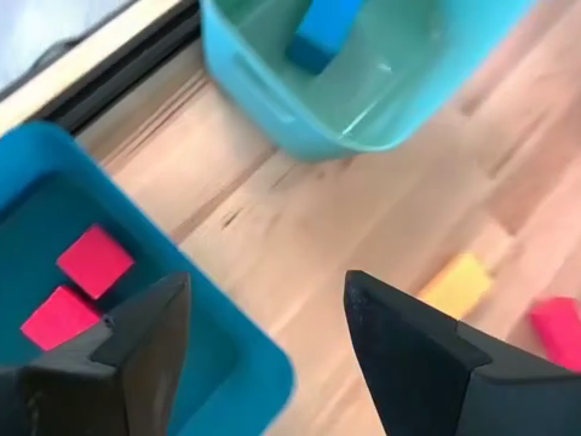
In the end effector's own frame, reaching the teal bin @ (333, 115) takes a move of 5.7 cm right, 3.1 cm up and 19.4 cm forward.
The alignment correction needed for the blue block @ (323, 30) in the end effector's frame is 4.4 cm right and 8.5 cm up.
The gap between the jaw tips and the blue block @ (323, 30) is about 20.7 cm.
